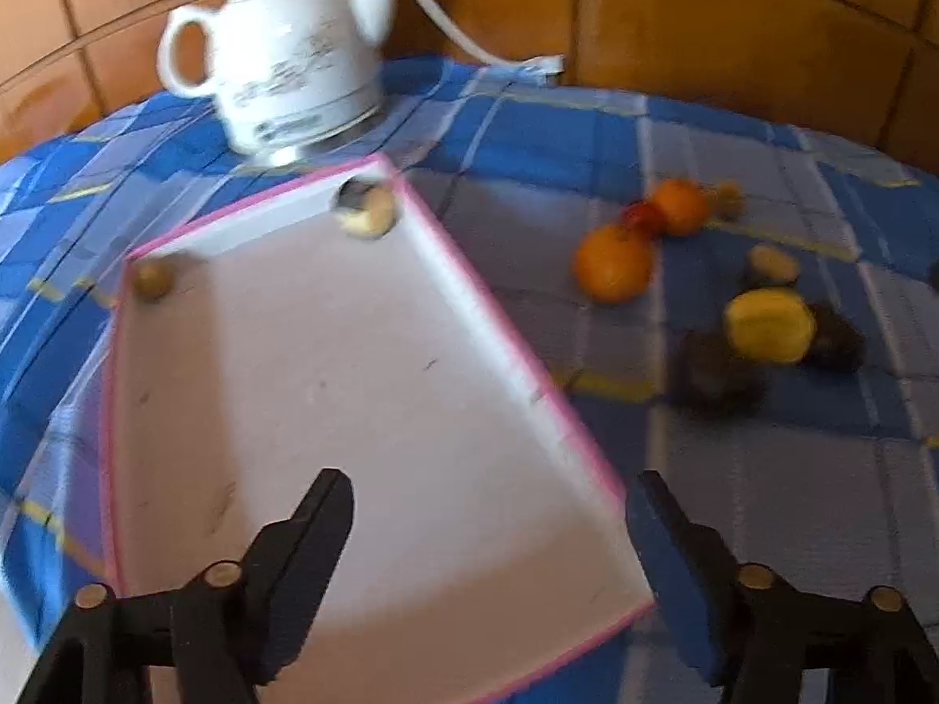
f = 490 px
I'd like to know the width of the large orange at [612, 264].
[A] 4.3 cm
[B] 6.8 cm
Answer: [A]
Estimate the real-world distance between the large orange at [612, 264] and the pink-edged white board at [299, 346].
[A] 28.4 cm
[B] 16.4 cm
Answer: [B]
nearer the camera? the white electric kettle at [294, 67] or the pink-edged white board at [299, 346]
[A] the white electric kettle
[B] the pink-edged white board
Answer: [B]
Need depth of the large orange at [612, 264] from the camera.
[A] 6.3 cm
[B] 23.9 cm
[C] 12.3 cm
Answer: [B]
